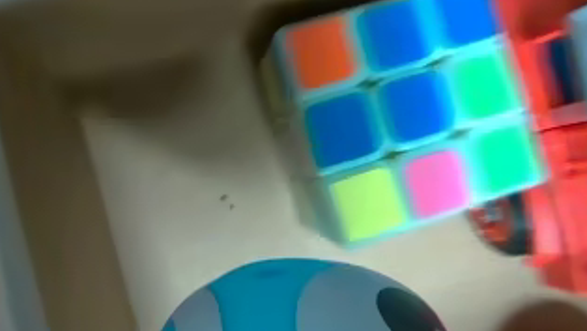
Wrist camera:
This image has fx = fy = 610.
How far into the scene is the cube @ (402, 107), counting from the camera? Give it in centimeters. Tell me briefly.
Looks like 14.9 centimeters.
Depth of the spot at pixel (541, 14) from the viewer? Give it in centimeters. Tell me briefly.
Maybe 15.9 centimeters.
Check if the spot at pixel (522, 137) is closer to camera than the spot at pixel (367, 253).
Yes.
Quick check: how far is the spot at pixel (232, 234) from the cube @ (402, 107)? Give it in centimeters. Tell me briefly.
~8.0 centimeters
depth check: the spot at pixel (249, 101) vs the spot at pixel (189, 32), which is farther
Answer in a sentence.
The spot at pixel (249, 101) is further away.
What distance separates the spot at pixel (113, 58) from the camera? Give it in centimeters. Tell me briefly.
17.9 centimeters, roughly.
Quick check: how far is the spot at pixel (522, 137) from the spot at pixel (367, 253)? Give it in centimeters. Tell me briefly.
roughly 7.4 centimeters
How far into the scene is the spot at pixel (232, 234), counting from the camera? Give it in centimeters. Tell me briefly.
20.2 centimeters from the camera.
